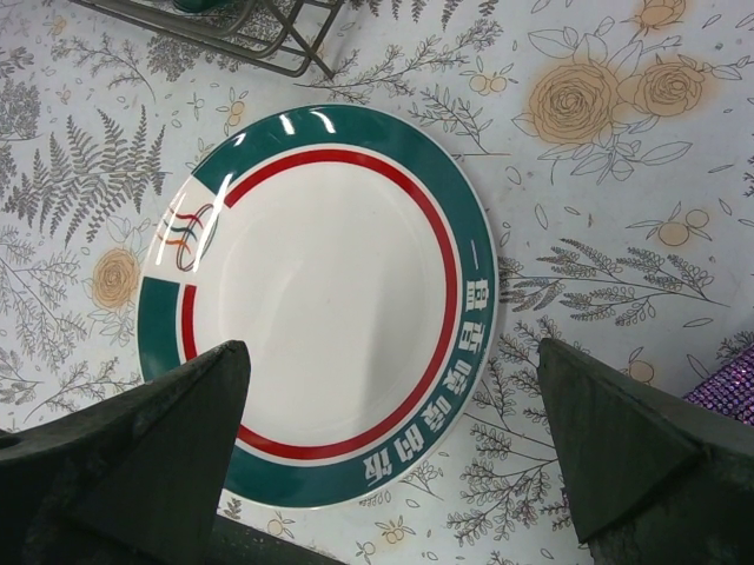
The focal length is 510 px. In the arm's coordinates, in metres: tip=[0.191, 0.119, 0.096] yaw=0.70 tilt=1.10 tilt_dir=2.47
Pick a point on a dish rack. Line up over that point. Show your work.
Dish rack: at (245, 30)
Where the gripper would land: (458, 361)
Error right in the image ≈ -0.135 m
Error up in the image ≈ 0.212 m
Image right, in the arm's axes = (cos(yaw), sin(yaw)) = (cos(0.70), sin(0.70)) = (0.765, 0.644)
Image up, in the arm's axes = (-sin(yaw), cos(yaw)) = (-0.644, 0.765)
Move = error right × image right + error up × image up = -0.135 × (0.765, 0.644) + 0.212 × (-0.644, 0.765) = (-0.240, 0.075) m
New position = tip + move = (0.191, 0.119) + (-0.240, 0.075) = (-0.049, 0.194) m
Distance to move = √((-0.240)² + 0.075²) = 0.251 m
Already lined up (within 0.02 m)? 0.251 ≥ 0.02, so no
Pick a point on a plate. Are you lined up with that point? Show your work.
Plate: at (322, 259)
Where the gripper would land: (458, 361)
Error right in the image ≈ -0.077 m
Error up in the image ≈ 0.057 m
Image right, in the arm's axes = (cos(yaw), sin(yaw)) = (cos(0.70), sin(0.70)) = (0.765, 0.644)
Image up, in the arm's axes = (-sin(yaw), cos(yaw)) = (-0.644, 0.765)
Move = error right × image right + error up × image up = -0.077 × (0.765, 0.644) + 0.057 × (-0.644, 0.765) = (-0.096, -0.006) m
New position = tip + move = (0.191, 0.119) + (-0.096, -0.006) = (0.095, 0.113) m
Distance to move = √((-0.096)² + (-0.006)²) = 0.096 m
Lined up (within 0.02 m)? 0.096 ≥ 0.02, so no
